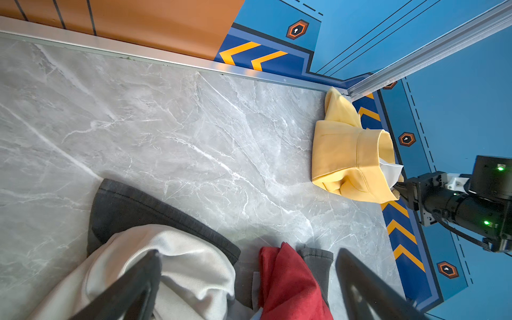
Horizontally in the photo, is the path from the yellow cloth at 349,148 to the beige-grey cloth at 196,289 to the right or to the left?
Left
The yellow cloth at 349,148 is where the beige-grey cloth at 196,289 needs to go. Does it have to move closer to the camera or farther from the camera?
Farther
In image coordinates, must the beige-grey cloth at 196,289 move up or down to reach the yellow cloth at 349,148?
Up
